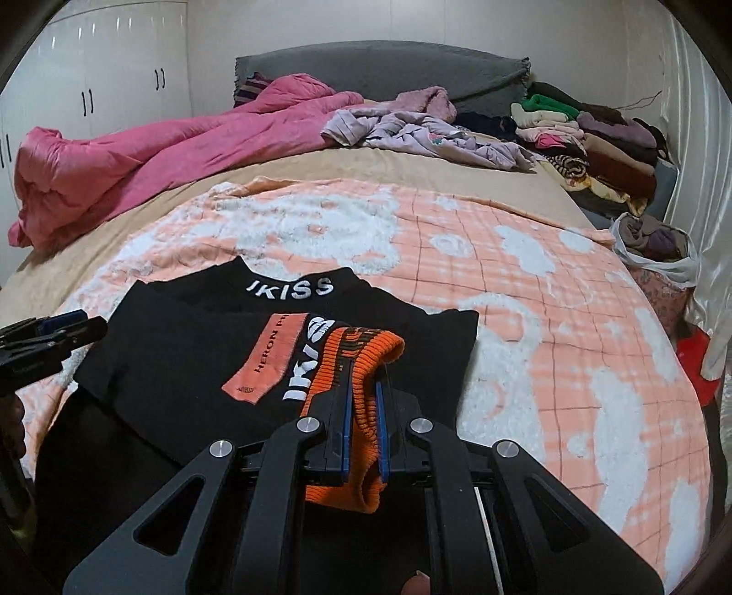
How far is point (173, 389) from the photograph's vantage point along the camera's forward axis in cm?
18.1

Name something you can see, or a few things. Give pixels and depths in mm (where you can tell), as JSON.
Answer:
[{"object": "crumpled pink duvet", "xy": [137, 156]}, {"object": "grey headboard", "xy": [380, 69], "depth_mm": 1395}, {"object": "orange ribbed cuff", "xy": [362, 362], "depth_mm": 106}]

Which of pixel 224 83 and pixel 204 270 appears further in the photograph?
pixel 224 83

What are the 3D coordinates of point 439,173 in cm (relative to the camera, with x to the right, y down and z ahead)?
(19.3, -32.4, 64.7)

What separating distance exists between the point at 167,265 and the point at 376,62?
189.8 cm

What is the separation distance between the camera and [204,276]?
28.6 cm

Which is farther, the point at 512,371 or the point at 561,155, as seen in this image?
the point at 561,155

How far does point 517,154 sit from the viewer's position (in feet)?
2.305

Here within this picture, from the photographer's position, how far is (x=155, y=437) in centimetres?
14.9

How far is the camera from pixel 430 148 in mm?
757

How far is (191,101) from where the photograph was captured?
1.860m

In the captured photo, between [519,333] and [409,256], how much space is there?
0.542 ft

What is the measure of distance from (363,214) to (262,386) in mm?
325

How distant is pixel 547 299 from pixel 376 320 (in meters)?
0.222

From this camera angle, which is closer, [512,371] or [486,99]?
[512,371]

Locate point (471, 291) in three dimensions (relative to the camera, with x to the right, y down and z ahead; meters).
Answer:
(0.122, -0.010, 0.301)

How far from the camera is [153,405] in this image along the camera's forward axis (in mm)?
167

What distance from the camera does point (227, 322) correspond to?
23.9 cm
